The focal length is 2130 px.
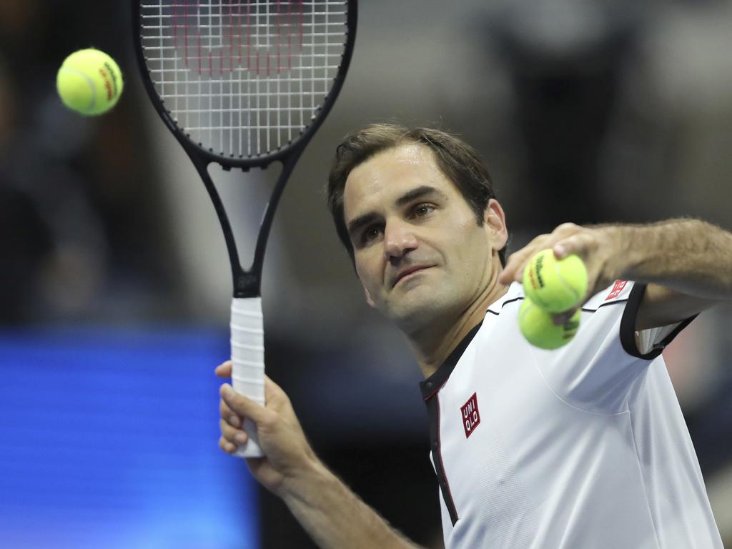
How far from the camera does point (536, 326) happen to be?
13.9ft

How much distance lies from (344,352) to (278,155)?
3627mm

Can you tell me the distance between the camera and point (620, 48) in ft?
35.8

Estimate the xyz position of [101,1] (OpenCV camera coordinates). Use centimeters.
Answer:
(-140, -144, 1127)

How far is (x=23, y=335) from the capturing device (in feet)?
33.0

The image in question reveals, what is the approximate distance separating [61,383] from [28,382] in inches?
6.0

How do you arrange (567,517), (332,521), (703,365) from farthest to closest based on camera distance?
1. (703,365)
2. (332,521)
3. (567,517)

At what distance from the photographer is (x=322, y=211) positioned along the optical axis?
36.2ft

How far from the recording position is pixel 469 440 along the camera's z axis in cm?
597

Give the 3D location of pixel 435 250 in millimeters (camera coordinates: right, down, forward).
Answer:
(218, -75, 6656)

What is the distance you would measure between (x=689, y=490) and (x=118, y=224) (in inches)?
223

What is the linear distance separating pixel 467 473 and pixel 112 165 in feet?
17.3

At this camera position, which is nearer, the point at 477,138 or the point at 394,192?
the point at 394,192

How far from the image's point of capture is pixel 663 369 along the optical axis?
231 inches

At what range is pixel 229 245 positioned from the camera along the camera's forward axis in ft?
20.3

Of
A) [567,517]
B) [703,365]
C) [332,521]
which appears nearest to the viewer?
[567,517]

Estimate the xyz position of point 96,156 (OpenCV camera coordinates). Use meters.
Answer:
(-1.37, -0.60, 10.80)

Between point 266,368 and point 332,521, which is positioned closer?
point 332,521

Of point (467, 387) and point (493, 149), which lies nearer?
point (467, 387)

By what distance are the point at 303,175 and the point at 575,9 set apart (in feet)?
5.47

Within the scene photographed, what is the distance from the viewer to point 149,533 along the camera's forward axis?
31.7ft

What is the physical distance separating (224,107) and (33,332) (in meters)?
1.83

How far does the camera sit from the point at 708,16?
36.1ft
